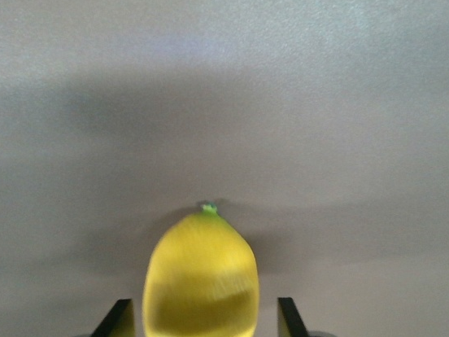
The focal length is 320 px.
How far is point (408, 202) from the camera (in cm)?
18.4
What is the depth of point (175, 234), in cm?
16.0
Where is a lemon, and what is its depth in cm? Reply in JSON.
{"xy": [200, 312], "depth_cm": 14.2}
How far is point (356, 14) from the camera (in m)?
0.15
